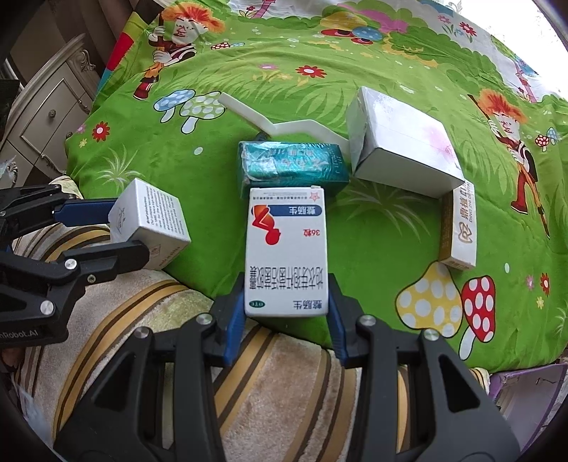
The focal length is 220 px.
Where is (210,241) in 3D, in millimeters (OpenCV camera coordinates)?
(-56, 15, 152)

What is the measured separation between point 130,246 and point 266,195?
80 mm

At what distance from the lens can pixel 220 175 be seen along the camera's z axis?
173 mm

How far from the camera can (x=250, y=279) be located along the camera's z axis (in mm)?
101

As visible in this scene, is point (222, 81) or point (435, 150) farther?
point (222, 81)

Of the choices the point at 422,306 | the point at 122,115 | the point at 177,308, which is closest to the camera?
the point at 177,308

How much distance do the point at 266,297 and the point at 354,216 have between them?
0.089m

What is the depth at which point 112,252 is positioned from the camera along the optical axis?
85 millimetres

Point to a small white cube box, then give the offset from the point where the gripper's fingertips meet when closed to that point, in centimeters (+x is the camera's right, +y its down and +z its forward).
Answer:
(149,223), offset (-7.7, -3.5, -2.5)

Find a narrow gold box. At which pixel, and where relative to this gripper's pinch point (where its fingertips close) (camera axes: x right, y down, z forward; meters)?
[458, 227], offset (0.127, -0.032, -0.002)

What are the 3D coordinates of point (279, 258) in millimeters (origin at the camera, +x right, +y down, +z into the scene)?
(-4, 18, 105)

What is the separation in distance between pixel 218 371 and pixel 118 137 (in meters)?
0.271

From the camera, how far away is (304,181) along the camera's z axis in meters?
0.128

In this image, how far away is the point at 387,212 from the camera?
15.3 centimetres

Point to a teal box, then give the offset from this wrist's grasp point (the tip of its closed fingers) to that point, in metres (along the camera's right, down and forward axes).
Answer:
(291, 165), offset (0.001, -0.069, -0.003)

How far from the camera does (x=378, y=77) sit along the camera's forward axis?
223 mm

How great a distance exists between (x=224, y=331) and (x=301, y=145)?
4.43 inches

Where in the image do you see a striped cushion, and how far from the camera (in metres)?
[141, 320], 0.086 metres

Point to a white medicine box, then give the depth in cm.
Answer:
(285,248), 10.6 cm

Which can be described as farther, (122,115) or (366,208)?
(122,115)

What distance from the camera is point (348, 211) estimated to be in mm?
155

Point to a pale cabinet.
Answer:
[46, 117]

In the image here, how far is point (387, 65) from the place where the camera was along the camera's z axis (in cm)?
24.0
